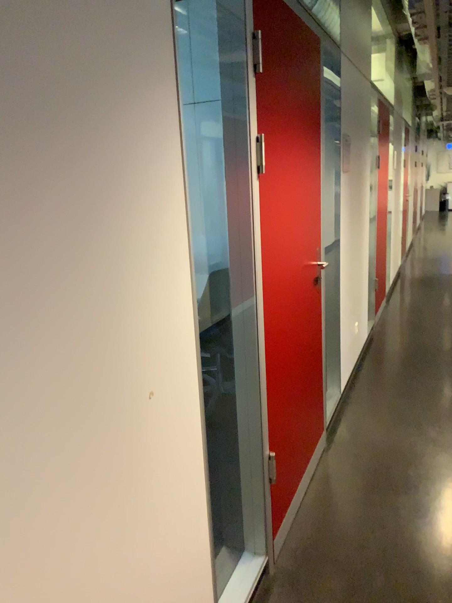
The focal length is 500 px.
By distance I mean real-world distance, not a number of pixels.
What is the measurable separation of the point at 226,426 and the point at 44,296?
126 centimetres

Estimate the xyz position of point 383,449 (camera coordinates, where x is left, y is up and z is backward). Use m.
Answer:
(-0.86, -0.84, -2.71)

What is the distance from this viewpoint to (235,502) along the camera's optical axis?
83.7 inches

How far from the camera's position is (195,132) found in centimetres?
164

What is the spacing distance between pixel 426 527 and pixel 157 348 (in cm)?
167

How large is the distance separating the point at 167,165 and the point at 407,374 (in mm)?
3093

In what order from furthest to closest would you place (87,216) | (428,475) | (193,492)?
(428,475) > (193,492) > (87,216)

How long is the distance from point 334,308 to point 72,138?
8.42 ft

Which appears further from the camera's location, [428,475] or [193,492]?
[428,475]

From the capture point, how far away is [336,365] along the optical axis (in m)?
3.27

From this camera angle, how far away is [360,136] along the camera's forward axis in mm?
3441

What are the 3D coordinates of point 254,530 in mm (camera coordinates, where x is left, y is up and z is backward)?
(-113, -911, -1935)

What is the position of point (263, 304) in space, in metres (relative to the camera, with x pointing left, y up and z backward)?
(-0.14, -0.03, -1.78)

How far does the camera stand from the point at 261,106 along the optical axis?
1.69 m

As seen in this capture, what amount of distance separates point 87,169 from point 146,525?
2.47 feet

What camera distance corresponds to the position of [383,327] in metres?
4.82

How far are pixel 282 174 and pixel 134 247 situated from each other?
1085 millimetres

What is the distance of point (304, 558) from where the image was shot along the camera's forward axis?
78.0 inches

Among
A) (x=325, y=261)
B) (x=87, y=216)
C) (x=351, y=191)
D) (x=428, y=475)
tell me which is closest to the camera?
(x=87, y=216)

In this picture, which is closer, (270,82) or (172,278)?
(172,278)

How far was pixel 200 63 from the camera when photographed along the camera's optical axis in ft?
5.16

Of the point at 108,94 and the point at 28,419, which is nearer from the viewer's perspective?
the point at 28,419

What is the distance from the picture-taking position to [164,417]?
3.74 ft
